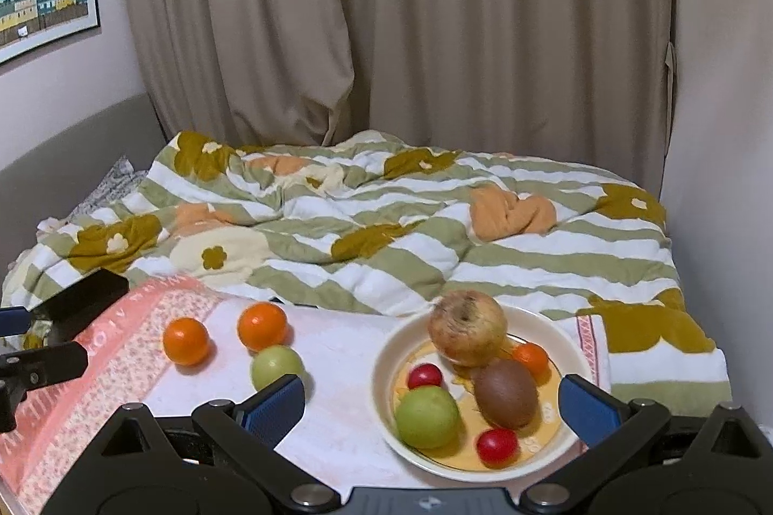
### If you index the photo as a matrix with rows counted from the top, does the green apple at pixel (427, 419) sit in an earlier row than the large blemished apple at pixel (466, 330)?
no

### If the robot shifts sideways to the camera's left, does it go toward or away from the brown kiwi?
away from

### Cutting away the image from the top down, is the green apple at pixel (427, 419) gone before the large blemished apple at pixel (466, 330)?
no

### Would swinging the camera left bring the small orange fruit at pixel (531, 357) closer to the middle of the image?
no

